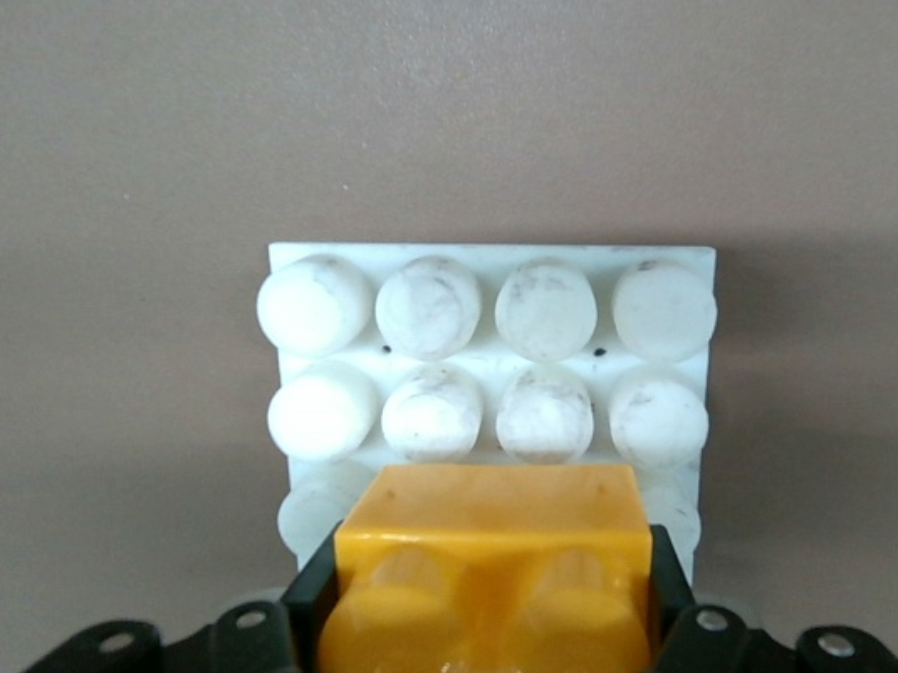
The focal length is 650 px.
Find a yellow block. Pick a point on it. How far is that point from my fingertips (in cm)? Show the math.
Where the fingertips would meet: at (501, 552), depth ≈ 16.4 cm
Yellow block: at (479, 571), depth ≈ 12.5 cm
Ahead = object depth − fingertip depth = 12.5 − 16.4 = -3.9 cm
Right of the fingertips ≈ -0.2 cm
Down from the fingertips ≈ -1.1 cm
Straight-line distance = √(ahead² + right² + down²) = √((-3.9)² + (-0.2)² + (-1.1)²) = 4.1 cm
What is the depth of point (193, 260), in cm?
19.5
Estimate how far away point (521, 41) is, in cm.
18.0
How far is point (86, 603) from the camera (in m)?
0.22
